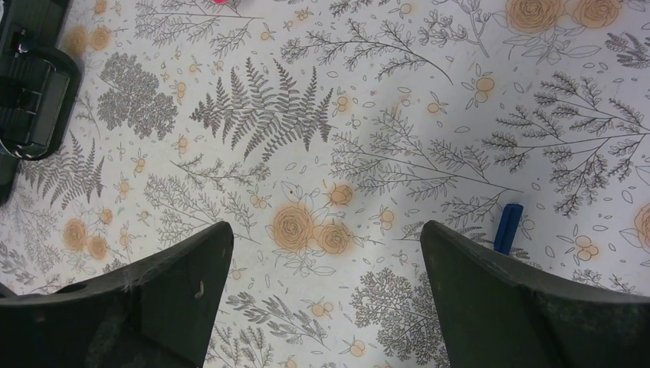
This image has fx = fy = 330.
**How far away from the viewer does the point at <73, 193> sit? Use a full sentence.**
Looking through the camera, the point at <73, 193> is about 40.2 cm away.

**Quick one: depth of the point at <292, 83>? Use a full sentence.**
Relative to the camera, the point at <292, 83> sits at a depth of 31.3 cm.

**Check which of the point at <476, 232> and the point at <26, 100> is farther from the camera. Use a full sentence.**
Comparing the point at <26, 100> and the point at <476, 232>, the more distant object is the point at <26, 100>.

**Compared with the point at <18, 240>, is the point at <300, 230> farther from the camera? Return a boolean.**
false

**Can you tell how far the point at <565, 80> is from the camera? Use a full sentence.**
The depth of the point at <565, 80> is 24.3 cm.

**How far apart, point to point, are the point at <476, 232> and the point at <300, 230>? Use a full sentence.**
Between the point at <476, 232> and the point at <300, 230>, the distance is 15.0 cm.

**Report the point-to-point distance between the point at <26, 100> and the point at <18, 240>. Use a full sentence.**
A straight line from the point at <26, 100> to the point at <18, 240> would be 18.5 cm long.

